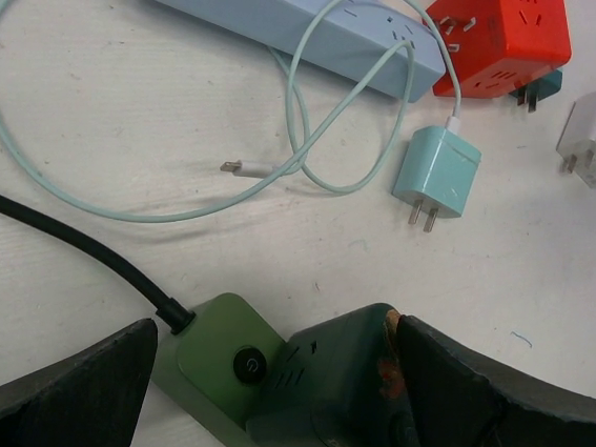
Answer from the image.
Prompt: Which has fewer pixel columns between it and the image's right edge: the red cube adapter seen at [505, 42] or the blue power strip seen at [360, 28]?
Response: the red cube adapter

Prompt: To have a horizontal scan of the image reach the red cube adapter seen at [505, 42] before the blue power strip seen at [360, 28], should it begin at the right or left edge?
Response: right

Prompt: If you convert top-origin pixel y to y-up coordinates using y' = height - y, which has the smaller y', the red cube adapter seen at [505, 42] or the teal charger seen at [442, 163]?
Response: the teal charger

